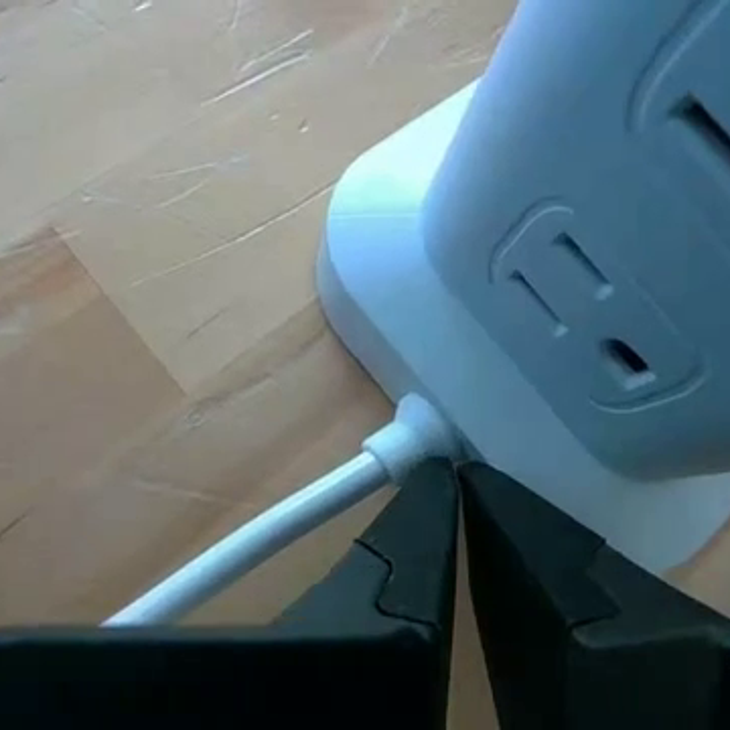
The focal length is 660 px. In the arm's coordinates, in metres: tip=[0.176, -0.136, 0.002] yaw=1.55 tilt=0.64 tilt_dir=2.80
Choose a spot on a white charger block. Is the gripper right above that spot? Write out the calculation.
White charger block: at (424, 347)
Where the gripper would land: (438, 490)
Error right in the image ≈ -0.006 m
Error up in the image ≈ 0.022 m
Image right, in the arm's axes = (cos(yaw), sin(yaw)) = (cos(1.55), sin(1.55)) = (0.021, 1.000)
Image up, in the arm's axes = (-sin(yaw), cos(yaw)) = (-1.000, 0.021)
Move = error right * image right + error up * image up = -0.006 * (0.021, 1.000) + 0.022 * (-1.000, 0.021) = (-0.022, -0.006) m
Target = tip + move = (0.176, -0.136) + (-0.022, -0.006) = (0.154, -0.142) m
Distance to move = sqrt((-0.022)^2 + (-0.006)^2) = 0.023 m
Lined up (within 0.02 m)? 0.023 >= 0.02, so no
